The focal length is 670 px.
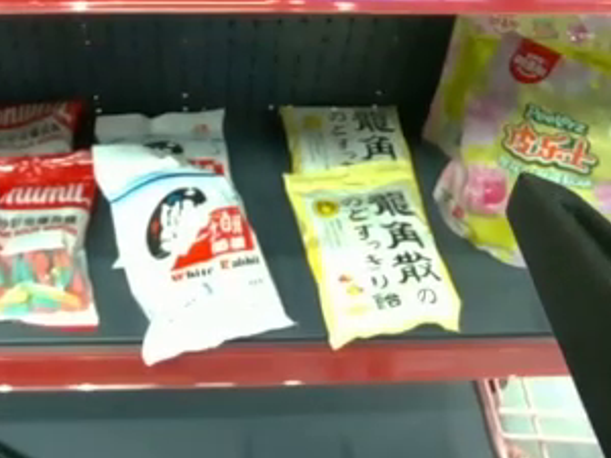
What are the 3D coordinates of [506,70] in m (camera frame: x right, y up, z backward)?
(0.171, 0.138, -0.610)

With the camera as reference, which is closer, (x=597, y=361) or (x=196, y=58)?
(x=597, y=361)

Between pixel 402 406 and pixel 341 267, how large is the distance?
415 millimetres

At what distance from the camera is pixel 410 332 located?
61.6 centimetres

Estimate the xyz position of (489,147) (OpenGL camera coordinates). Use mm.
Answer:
(163, 74, -632)

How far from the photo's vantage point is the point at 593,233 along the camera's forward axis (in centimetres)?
11.9

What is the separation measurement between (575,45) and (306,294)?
1.118 ft

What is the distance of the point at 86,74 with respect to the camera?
2.212 ft

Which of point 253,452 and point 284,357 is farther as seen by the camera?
point 253,452

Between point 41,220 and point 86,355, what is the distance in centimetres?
13.4

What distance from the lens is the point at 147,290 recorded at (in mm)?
576

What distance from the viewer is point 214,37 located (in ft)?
2.182

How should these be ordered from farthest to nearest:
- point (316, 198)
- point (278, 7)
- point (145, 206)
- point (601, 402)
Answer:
point (316, 198) → point (145, 206) → point (278, 7) → point (601, 402)

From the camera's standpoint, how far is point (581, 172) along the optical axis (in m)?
0.604

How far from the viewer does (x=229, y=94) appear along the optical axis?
72.6 centimetres

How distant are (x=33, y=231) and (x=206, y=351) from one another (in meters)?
0.193

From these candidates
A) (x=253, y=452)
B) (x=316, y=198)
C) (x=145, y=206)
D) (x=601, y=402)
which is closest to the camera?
(x=601, y=402)

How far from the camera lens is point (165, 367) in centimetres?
57.4

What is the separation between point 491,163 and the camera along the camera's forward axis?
0.636 meters

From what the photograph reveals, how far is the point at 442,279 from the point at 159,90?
349mm

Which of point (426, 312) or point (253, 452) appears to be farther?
point (253, 452)

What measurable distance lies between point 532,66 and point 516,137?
2.43 inches

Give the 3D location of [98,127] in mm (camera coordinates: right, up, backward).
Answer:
(-216, 106, -675)
